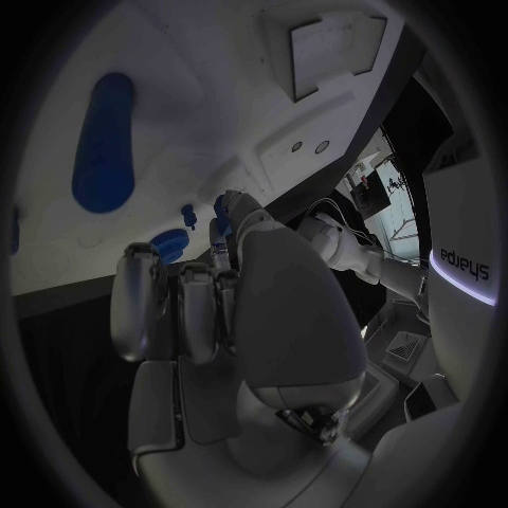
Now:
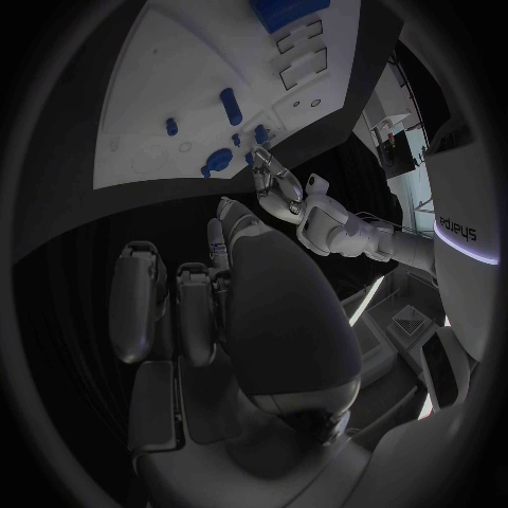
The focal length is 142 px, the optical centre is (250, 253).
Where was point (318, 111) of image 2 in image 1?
[317, 161]
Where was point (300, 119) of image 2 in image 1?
[293, 173]
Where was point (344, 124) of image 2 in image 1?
[335, 175]
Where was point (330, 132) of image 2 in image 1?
[319, 188]
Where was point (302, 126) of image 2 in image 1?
[292, 184]
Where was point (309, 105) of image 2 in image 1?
[313, 150]
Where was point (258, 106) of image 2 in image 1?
[229, 147]
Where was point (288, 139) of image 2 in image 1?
[272, 203]
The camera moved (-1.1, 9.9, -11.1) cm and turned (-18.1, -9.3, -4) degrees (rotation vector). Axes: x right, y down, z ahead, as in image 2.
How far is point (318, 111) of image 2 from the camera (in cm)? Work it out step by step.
In image 1: (317, 161)
Lens distortion: too large to triangulate
Depth by eye ≈ 24.0 cm
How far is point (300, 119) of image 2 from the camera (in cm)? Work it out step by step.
In image 1: (293, 173)
Lens distortion: too large to triangulate
Depth by eye ≈ 25.4 cm
